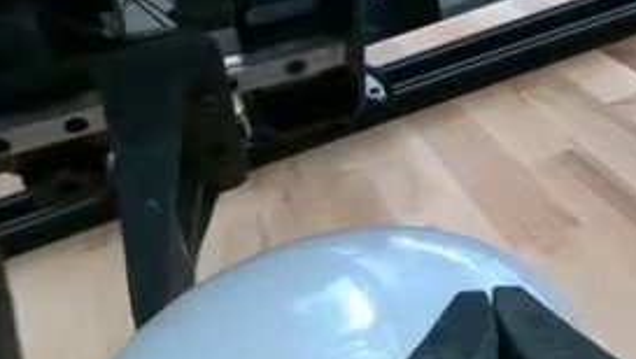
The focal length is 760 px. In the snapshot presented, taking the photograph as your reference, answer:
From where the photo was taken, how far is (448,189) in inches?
19.63

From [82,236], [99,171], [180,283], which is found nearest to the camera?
[180,283]

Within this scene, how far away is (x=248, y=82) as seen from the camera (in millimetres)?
215

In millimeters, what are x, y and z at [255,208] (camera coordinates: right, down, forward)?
(-43, 21, 553)

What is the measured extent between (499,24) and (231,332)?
594mm

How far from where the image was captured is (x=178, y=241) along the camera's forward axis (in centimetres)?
17.6

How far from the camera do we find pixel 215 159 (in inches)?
8.47

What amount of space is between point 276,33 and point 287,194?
0.35m

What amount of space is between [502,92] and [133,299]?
1.587ft

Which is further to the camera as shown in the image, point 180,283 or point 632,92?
point 632,92

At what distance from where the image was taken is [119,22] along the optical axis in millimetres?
211

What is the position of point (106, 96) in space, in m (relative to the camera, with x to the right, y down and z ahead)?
(-0.048, -0.019, 0.185)

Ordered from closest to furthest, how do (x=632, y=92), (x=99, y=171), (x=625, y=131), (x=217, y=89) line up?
(x=217, y=89), (x=99, y=171), (x=625, y=131), (x=632, y=92)

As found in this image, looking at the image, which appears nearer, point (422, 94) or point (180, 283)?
point (180, 283)

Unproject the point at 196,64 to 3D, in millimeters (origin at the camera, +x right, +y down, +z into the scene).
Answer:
(-28, -27, 189)

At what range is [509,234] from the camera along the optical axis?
43.7cm

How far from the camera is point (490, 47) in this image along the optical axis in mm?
659

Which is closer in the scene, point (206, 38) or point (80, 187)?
point (206, 38)

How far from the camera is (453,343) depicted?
0.276 ft

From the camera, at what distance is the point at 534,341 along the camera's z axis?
83 millimetres

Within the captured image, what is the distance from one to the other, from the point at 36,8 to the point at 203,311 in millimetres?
96

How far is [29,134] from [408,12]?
8.318 feet

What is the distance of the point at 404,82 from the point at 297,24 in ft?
1.38
